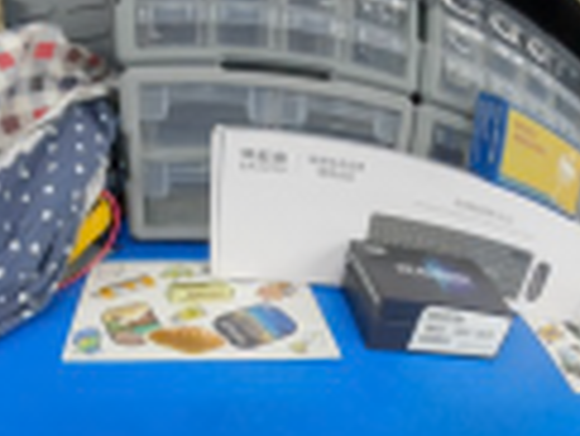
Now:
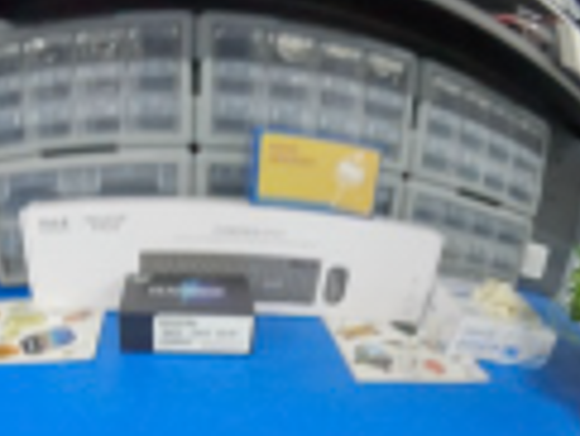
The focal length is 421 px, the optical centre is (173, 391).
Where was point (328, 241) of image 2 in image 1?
[542, 235]
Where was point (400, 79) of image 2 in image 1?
[579, 85]
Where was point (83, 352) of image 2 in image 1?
[321, 347]
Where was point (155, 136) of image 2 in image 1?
[376, 74]
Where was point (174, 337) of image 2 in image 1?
[436, 334]
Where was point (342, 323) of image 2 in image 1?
[536, 322]
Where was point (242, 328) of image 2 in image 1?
[499, 329]
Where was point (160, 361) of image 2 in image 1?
[416, 363]
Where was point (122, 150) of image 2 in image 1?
[334, 81]
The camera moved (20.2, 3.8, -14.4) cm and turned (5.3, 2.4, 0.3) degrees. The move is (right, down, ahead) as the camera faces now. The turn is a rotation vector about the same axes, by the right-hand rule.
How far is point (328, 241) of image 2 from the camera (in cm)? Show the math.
In image 1: (542, 235)
Lens distortion: too large to triangulate
Depth by eye ≈ 46.6 cm
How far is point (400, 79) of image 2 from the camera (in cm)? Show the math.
In image 1: (579, 85)
Lens distortion: too large to triangulate
Depth by eye ≈ 36.0 cm
